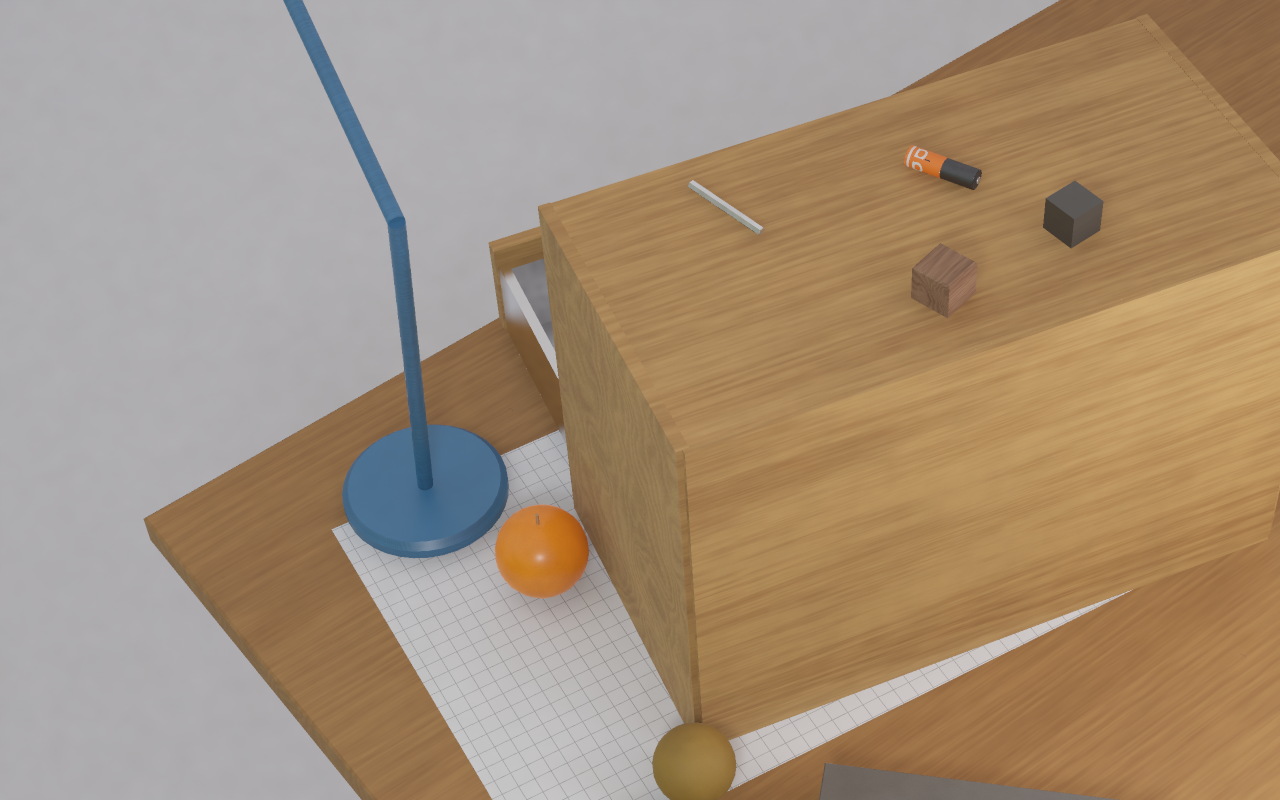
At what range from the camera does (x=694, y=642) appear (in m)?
1.56

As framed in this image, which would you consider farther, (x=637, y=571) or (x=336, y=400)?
(x=336, y=400)

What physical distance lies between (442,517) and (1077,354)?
1.701ft

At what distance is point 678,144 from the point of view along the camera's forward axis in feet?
11.22

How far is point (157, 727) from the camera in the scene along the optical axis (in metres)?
2.78

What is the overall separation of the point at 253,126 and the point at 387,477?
1.80 meters

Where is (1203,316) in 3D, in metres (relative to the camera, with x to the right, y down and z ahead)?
(0.359, -0.053, 1.520)

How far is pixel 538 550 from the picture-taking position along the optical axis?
1.70 meters

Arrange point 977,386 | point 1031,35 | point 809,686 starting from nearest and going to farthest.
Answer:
point 977,386, point 809,686, point 1031,35

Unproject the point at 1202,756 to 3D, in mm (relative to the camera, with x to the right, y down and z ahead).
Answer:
(382, 242, 1618)

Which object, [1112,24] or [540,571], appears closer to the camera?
[540,571]

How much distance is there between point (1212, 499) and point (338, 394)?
5.444ft

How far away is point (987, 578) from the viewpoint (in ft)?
5.36

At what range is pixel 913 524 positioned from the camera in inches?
61.22

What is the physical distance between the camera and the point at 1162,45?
1642mm

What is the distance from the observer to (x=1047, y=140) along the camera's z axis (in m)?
1.58

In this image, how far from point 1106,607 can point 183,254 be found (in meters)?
1.92

